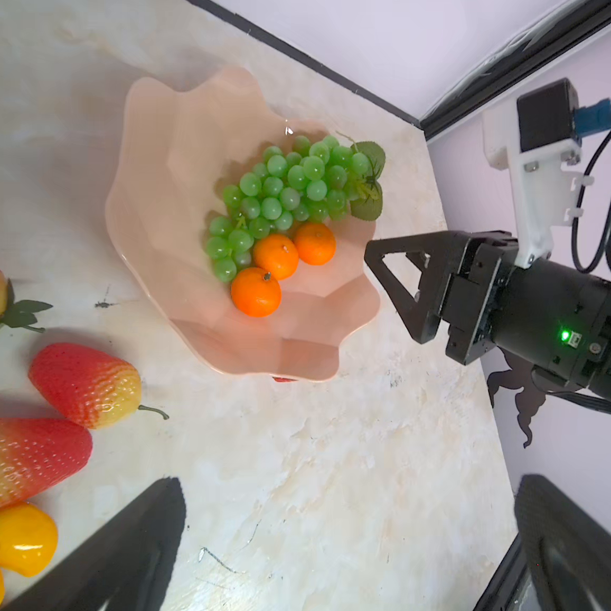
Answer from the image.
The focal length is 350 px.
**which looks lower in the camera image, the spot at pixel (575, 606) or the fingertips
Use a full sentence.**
The spot at pixel (575, 606) is lower in the camera image.

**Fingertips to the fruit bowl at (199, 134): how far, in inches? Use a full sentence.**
From the end effector fingertips to the fruit bowl at (199, 134) it is 12.0 inches.

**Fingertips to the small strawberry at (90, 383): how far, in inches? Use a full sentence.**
From the end effector fingertips to the small strawberry at (90, 383) it is 7.3 inches.

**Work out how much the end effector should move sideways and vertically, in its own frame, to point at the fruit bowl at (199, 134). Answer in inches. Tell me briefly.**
Go 4.9 inches left and 2.7 inches up.

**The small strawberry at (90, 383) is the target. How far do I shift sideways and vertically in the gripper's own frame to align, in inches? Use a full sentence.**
It's 5.8 inches left and 1.8 inches down in the gripper's frame.

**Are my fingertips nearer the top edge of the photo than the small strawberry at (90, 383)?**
No.

